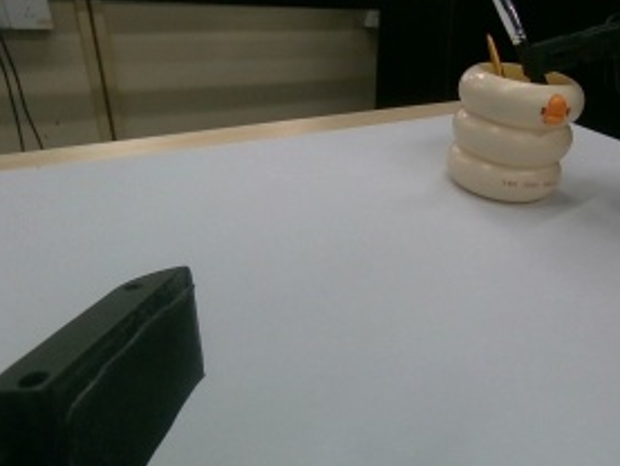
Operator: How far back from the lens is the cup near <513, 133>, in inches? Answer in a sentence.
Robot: In this image, the depth of the cup near <513, 133> is roughly 14.8 in.
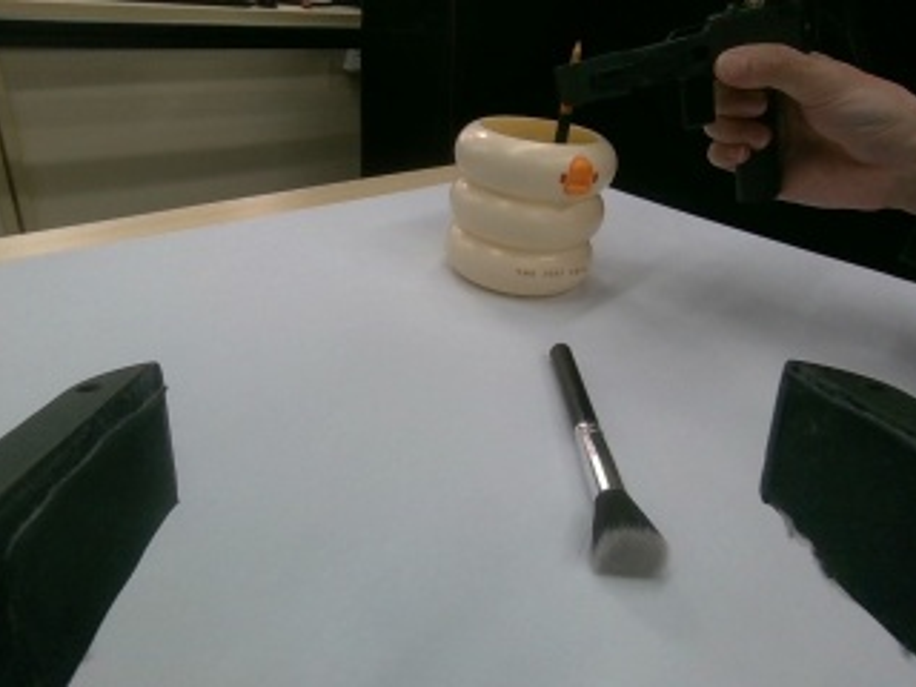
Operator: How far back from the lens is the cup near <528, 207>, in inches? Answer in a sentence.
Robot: In this image, the depth of the cup near <528, 207> is roughly 14.6 in.
